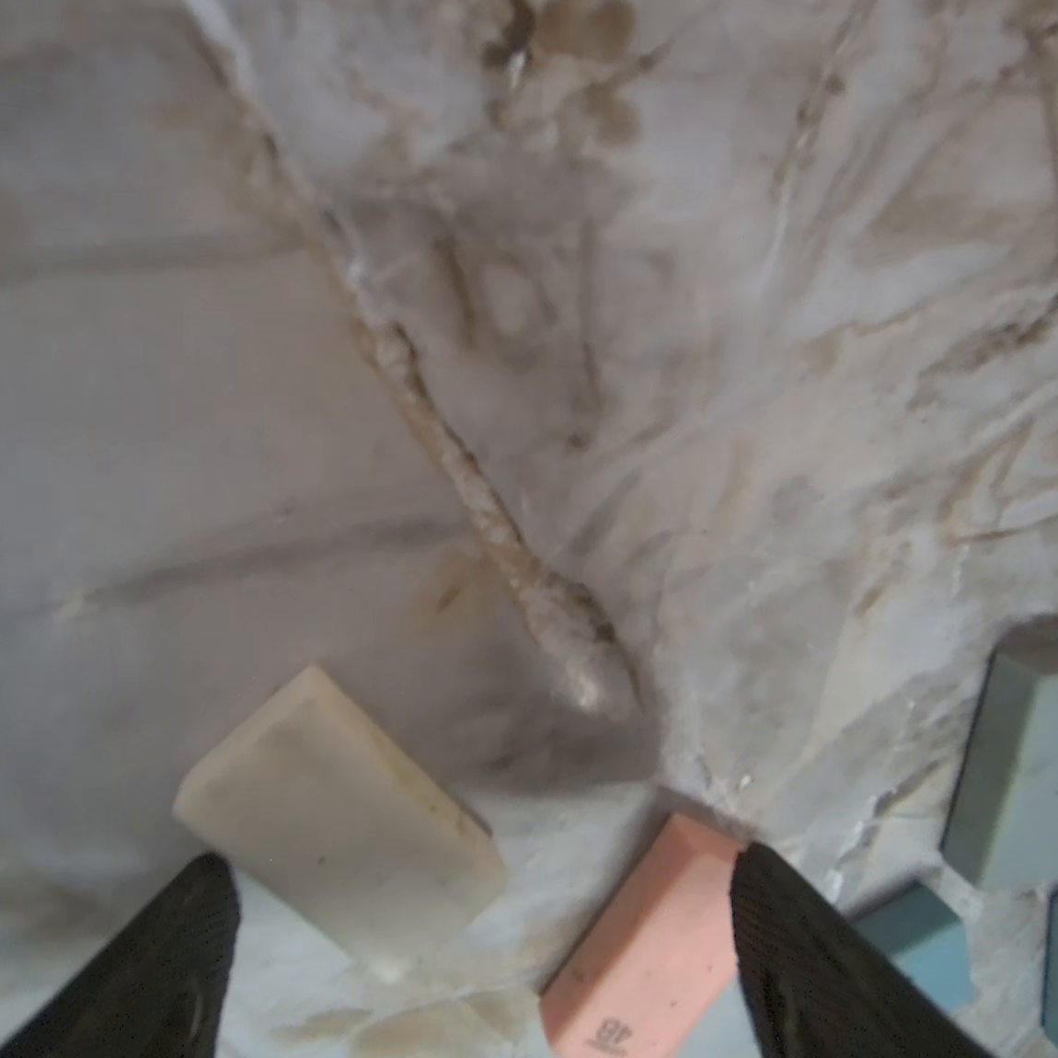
[INFO] the cream-white eraser near [306, 799] size along longest axis: 47 mm
[INFO] depth at the cream-white eraser near [306, 799]: 88 mm
